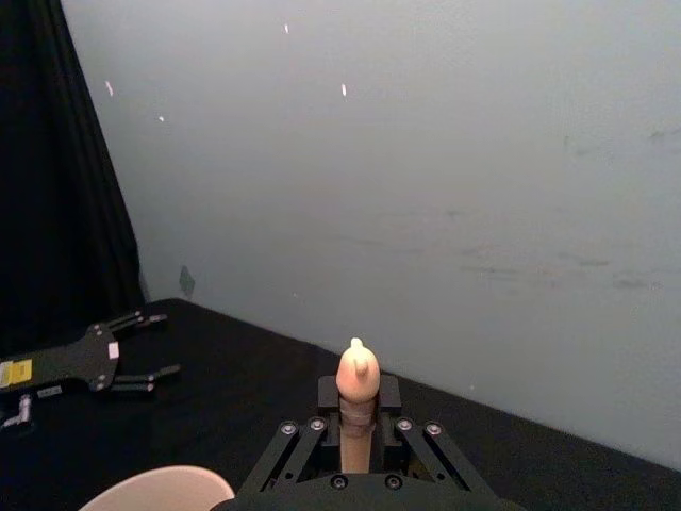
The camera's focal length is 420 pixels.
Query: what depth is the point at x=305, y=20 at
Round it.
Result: About 0.49m
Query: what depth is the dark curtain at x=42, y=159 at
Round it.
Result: About 0.88m
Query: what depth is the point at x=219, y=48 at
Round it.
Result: About 0.60m
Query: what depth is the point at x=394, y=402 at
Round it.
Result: About 0.14m
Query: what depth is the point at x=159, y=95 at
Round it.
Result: About 0.74m
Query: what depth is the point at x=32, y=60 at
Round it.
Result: About 0.86m
